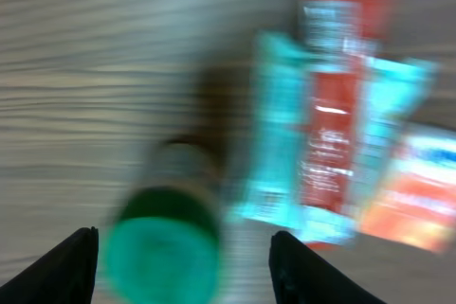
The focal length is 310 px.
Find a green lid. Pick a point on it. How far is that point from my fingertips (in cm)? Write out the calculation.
Where the fingertips would meet: at (185, 244), depth ≈ 9.5 cm
Green lid: at (162, 261), depth ≈ 14.3 cm
Ahead = object depth - fingertip depth = 14.3 - 9.5 = 4.8 cm
Right of the fingertips ≈ -1.1 cm
Down from the fingertips ≈ 2.6 cm
Straight-line distance = √(ahead² + right² + down²) = √(4.8² + (-1.1)² + 2.6²) = 5.6 cm
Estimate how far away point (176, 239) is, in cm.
14.0
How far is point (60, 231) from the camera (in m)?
0.27
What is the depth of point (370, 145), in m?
0.17
